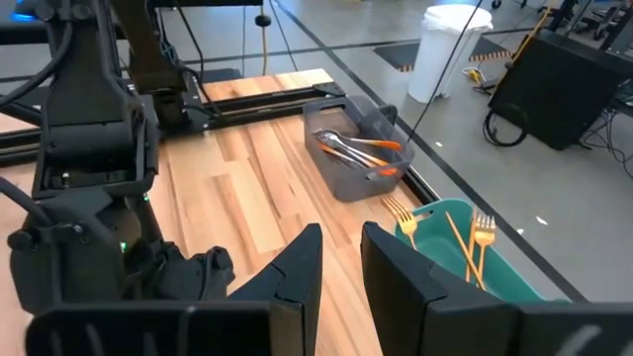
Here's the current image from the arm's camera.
For alignment with the gold fork seen at (406,218), what lateral step should the arm take? Tell me briefly. 4.4 inches right or so.
Along the approach axis only, how far from the fingertips to the gold fork seen at (406,218)? Tell me briefly. Close to 11.3 inches.
